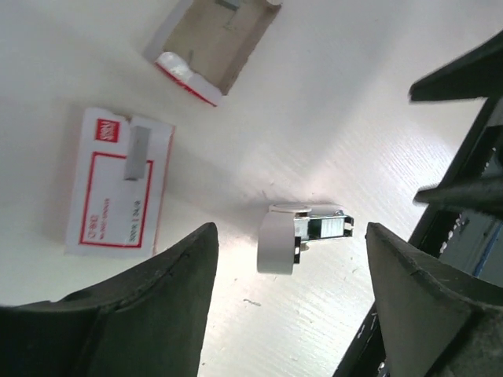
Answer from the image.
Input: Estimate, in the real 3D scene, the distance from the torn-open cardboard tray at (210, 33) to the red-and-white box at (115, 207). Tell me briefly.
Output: Best guess: 10.6 centimeters.
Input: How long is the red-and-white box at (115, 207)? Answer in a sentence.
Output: I make the red-and-white box at (115, 207) about 6.4 centimeters.
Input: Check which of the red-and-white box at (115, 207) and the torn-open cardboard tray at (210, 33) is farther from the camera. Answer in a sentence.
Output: The torn-open cardboard tray is farther.
